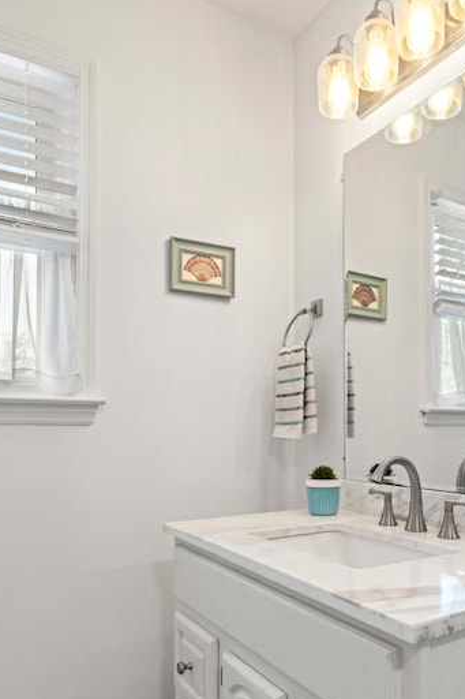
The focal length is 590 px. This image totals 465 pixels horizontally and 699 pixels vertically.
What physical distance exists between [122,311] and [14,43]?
2.59 ft

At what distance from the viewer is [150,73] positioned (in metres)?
2.11

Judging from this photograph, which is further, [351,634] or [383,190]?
[383,190]

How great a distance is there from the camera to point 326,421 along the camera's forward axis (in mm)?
1983

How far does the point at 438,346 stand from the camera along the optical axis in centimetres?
153

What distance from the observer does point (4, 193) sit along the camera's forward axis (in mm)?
1836

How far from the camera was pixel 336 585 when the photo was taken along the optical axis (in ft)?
3.06

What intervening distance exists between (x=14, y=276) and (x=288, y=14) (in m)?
1.33

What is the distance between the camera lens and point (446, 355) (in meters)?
1.50

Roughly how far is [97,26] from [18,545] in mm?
1581

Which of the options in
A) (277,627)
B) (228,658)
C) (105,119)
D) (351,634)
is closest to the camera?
(351,634)

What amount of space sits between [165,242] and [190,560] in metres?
1.04

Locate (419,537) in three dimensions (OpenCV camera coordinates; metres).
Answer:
(0.45, 0.46, 1.34)

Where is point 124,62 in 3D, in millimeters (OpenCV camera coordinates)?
(-320, -881, 2070)

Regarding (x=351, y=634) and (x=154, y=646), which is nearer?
(x=351, y=634)

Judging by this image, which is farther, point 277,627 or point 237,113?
point 237,113

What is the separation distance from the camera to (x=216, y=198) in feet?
7.04

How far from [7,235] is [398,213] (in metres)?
1.12

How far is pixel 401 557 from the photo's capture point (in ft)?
4.33

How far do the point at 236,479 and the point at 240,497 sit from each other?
0.07 meters

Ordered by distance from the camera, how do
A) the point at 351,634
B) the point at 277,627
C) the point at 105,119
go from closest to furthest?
the point at 351,634 → the point at 277,627 → the point at 105,119

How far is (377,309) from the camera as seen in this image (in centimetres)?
178

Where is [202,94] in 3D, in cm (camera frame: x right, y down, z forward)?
(-8, -84, 219)
